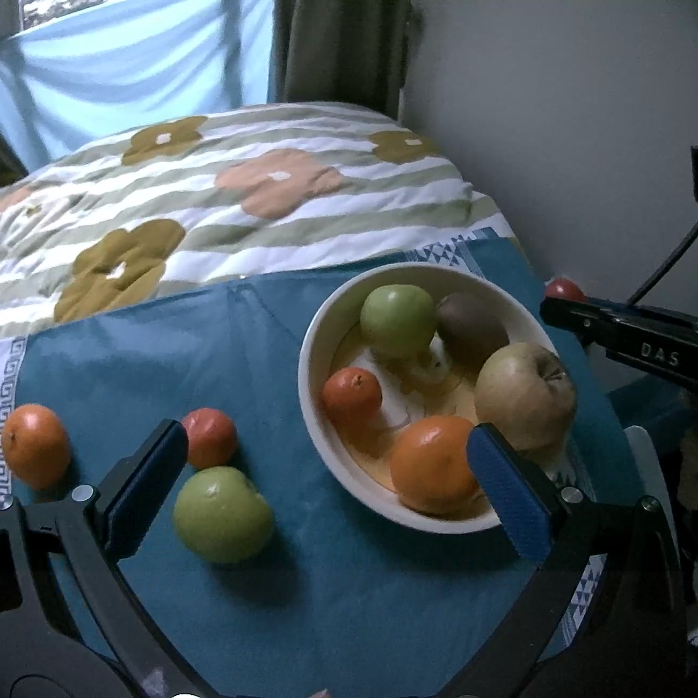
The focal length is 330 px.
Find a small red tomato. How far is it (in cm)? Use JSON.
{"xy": [353, 391], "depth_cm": 19.1}
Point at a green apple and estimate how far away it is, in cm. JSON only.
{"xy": [222, 520], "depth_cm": 13.3}
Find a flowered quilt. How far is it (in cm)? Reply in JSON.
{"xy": [171, 206], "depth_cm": 61.1}
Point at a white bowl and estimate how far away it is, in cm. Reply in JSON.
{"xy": [338, 313], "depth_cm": 23.2}
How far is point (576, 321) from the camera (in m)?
0.150
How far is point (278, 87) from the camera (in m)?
1.072
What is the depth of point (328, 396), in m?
0.193
